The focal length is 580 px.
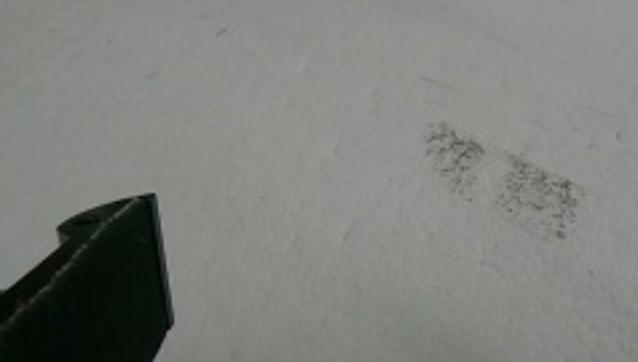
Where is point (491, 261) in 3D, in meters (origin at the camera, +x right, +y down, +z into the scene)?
(0.045, 0.021, 0.148)

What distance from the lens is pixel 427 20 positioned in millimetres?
219

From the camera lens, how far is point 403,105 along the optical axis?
189mm

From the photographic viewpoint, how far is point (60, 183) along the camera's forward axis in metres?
0.185

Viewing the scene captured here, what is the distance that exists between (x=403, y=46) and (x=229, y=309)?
11.4 cm

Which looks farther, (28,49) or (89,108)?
(28,49)

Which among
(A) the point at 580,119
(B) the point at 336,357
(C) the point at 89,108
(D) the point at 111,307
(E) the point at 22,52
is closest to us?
(D) the point at 111,307

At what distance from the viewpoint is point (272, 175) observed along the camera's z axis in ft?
0.576

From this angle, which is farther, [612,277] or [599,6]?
[599,6]

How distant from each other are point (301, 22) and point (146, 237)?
154 millimetres

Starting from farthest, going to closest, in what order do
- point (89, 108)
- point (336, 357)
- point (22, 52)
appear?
point (22, 52), point (89, 108), point (336, 357)

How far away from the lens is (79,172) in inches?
7.35

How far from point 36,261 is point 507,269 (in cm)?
12.7

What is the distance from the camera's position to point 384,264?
0.499 ft

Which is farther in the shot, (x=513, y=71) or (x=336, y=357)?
(x=513, y=71)

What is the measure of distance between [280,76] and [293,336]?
9.8cm

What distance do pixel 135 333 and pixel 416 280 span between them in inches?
3.18

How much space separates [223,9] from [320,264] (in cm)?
12.9

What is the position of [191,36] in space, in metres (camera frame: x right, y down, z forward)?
(-0.048, -0.055, 0.228)

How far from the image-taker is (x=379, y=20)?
0.728ft

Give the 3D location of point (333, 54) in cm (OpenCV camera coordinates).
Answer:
(0.6, -4.5, 21.0)

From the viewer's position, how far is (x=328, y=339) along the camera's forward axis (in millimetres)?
140

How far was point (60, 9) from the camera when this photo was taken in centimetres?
25.4
